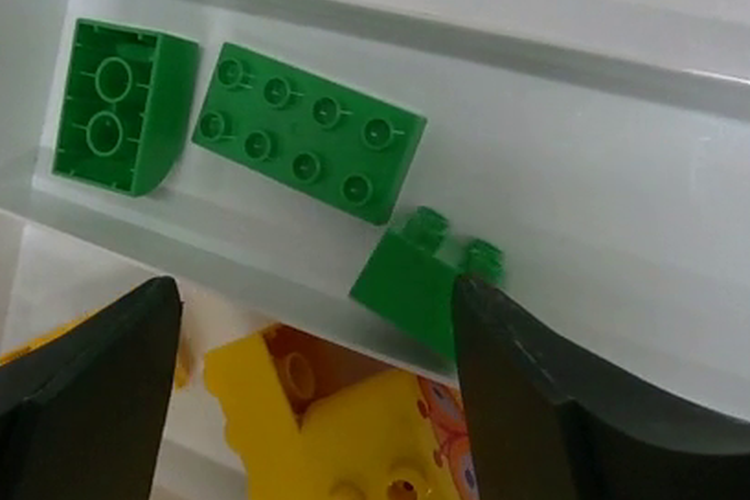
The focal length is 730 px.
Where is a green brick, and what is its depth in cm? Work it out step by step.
Pixel: (342, 146)
Endpoints: (285, 184), (327, 80)
Apparent span = √((327 − 285)² + (184 − 80)²) = 112 px
True span ≈ 3.1 cm
Distance = focal length × true span ÷ apparent span = 730 × 3.1 ÷ 112 = 20.2 cm
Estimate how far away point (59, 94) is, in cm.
24.4
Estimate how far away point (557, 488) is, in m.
0.080
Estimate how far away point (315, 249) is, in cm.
21.1
